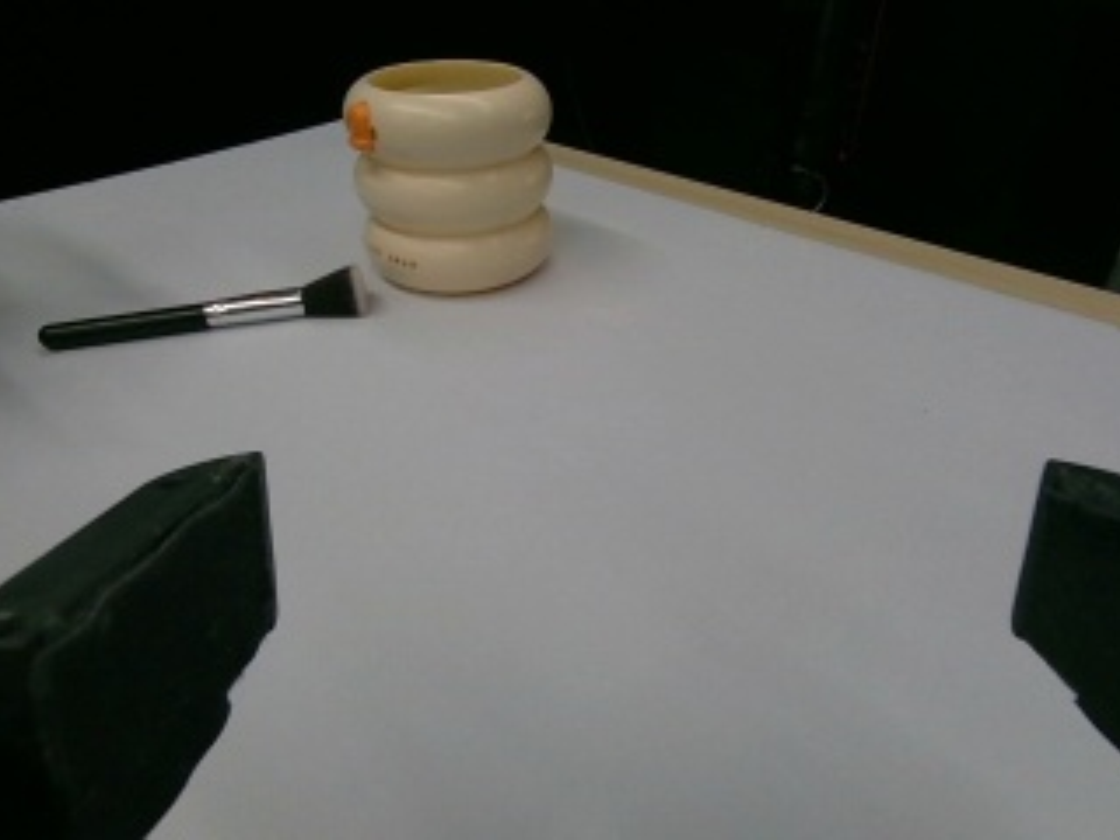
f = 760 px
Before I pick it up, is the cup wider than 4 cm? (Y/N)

Y

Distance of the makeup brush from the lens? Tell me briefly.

Somewhere near 37.7 cm.

